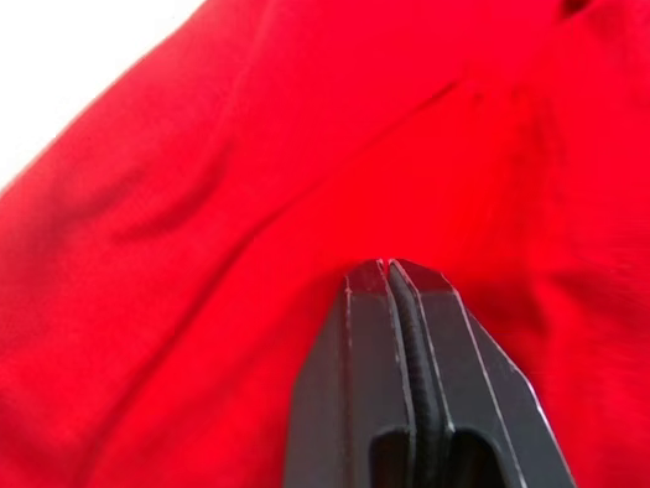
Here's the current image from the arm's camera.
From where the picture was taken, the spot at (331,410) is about 0.060 m away.
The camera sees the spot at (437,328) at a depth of 0.069 m.
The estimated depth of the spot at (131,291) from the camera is 0.091 m.
